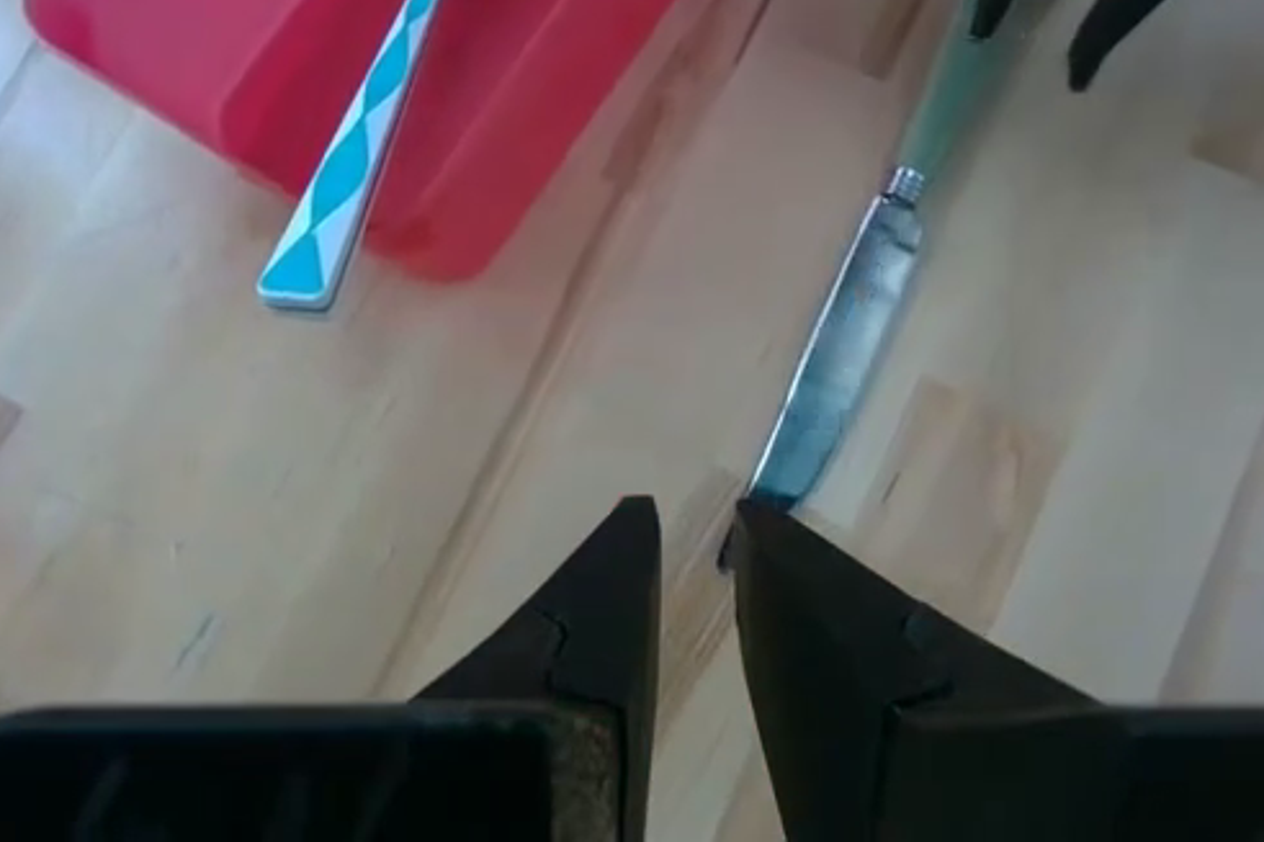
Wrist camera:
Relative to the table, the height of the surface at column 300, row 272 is 0.08 meters.
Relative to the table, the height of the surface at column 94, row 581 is 0.00 meters.
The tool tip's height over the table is 0.12 meters.
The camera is 0.24 meters above the table.
